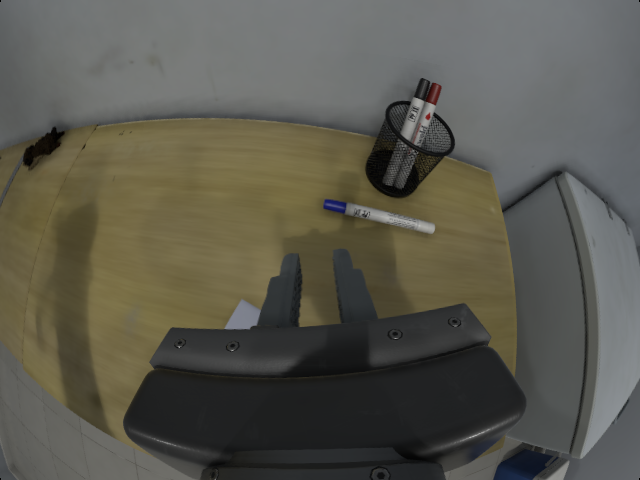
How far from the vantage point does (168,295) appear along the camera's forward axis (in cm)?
22.5

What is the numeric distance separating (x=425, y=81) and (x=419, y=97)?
0.070ft

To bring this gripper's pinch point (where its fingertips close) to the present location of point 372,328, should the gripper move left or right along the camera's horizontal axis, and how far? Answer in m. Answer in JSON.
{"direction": "right", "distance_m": 0.018}

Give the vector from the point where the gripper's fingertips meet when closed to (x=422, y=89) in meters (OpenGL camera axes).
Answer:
(0.118, 0.186, -0.054)

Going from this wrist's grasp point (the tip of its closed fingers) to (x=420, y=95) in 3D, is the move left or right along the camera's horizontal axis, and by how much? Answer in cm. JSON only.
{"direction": "right", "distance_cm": 11.6}

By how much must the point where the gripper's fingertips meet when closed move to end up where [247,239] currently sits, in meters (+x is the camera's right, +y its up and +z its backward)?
(-0.079, 0.017, -0.097)

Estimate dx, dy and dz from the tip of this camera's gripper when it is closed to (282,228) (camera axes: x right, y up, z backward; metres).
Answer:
(-0.040, 0.029, -0.107)

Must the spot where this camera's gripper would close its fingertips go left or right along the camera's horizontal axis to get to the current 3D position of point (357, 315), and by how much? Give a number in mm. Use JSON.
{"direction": "right", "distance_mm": 17}

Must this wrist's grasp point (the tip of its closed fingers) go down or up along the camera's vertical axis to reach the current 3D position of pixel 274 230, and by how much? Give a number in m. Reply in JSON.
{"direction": "up", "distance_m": 0.027}

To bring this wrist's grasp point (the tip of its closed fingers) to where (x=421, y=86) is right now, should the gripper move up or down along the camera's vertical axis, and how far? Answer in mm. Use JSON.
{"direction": "up", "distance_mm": 190}

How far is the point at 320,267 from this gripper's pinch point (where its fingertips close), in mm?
97

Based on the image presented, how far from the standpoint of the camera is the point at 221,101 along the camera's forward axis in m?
0.301

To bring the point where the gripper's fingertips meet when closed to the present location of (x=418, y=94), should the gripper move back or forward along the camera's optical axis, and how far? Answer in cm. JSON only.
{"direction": "forward", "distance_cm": 6.0}

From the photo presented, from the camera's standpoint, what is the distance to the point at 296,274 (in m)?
0.137

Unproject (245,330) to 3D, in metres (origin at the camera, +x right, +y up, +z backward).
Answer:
(-0.025, -0.030, -0.074)

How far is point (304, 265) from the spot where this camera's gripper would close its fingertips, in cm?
9.7

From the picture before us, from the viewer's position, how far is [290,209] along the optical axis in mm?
279

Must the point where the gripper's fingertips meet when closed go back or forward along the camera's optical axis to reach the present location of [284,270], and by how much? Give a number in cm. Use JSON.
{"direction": "back", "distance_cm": 2.5}
